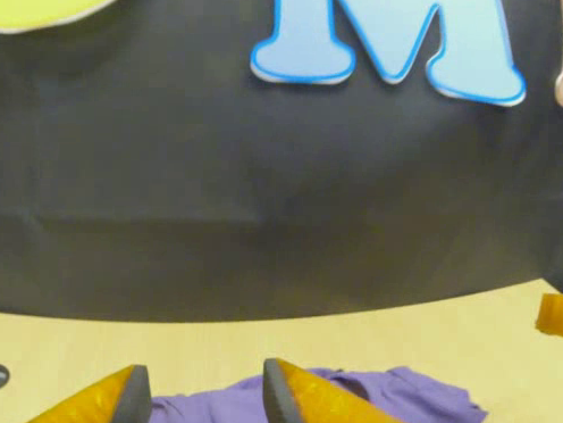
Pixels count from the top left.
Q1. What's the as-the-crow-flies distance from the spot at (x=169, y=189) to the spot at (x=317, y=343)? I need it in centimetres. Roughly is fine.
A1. 31

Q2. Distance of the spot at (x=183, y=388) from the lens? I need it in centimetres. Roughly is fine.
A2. 38

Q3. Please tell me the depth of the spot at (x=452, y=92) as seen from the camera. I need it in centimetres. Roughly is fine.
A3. 44

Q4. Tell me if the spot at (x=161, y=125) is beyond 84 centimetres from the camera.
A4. no

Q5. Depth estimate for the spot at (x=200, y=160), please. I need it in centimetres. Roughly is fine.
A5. 42

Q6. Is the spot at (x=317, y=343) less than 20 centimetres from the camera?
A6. no

